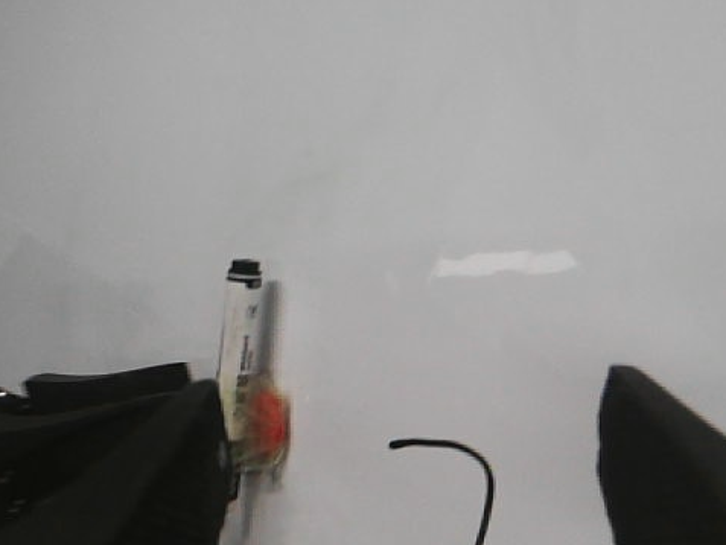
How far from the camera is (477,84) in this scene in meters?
0.274

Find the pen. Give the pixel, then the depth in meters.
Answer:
(242, 334), 0.351 meters

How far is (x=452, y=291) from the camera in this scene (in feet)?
0.940

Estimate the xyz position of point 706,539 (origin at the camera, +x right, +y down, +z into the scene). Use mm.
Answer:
(36, 28, 78)

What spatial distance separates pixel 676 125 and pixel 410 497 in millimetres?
176

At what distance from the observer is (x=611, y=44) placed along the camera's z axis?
9.30 inches

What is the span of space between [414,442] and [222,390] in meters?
0.101

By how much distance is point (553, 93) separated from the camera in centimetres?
25.2

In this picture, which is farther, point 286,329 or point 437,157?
point 286,329

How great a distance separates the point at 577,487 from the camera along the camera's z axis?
0.253 meters

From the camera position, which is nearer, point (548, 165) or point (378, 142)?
point (548, 165)

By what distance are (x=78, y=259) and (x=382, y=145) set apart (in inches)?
10.70

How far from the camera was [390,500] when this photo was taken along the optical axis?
313 millimetres

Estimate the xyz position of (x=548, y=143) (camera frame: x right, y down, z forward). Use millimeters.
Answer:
(65, -45, 254)

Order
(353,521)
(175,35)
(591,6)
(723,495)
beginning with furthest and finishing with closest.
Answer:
(175,35), (353,521), (591,6), (723,495)

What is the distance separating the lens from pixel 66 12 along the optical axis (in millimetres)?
501

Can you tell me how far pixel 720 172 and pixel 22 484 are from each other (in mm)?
267

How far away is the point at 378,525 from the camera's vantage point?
31.8cm
